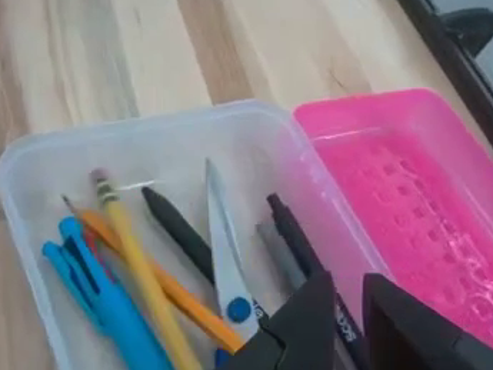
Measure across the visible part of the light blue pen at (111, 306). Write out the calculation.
True size ~ 1.7 cm
Endpoints: (92, 320), (128, 295)
Size in the image = sqrt((128 - 92)**2 + (320 - 295)**2) = 44 px
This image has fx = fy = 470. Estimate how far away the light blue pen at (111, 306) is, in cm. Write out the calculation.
Distance from the camera = focal length * true size / size in the image = 470 * 1.7 / 44 = 18.2 cm
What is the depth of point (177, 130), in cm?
21.0
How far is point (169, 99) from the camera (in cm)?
26.3
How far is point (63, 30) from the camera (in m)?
0.259
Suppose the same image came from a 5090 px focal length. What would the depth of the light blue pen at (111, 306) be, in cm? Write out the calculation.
Distance from the camera = focal length * true size / size in the image = 5090 * 1.7 / 44 = 196.7 cm
